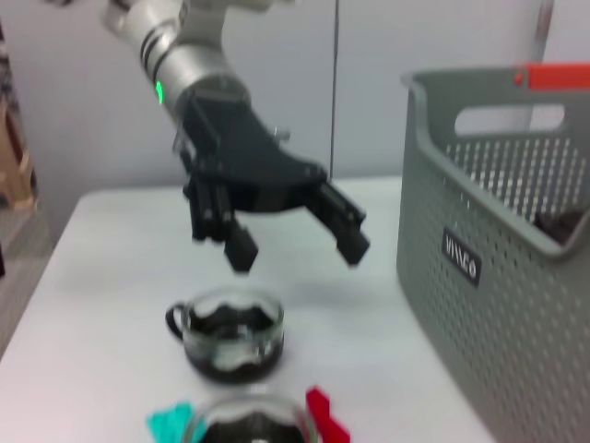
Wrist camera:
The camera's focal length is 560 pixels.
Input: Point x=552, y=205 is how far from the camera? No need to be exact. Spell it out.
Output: Fifty-seven centimetres.
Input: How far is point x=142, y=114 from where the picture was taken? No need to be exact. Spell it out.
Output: Seventy-one centimetres.
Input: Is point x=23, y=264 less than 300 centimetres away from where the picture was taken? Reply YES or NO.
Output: YES.
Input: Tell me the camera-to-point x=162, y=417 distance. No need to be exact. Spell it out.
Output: Thirty-seven centimetres.
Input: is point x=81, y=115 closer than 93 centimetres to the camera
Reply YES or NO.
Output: YES.
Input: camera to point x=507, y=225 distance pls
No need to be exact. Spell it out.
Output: Thirty-one centimetres.
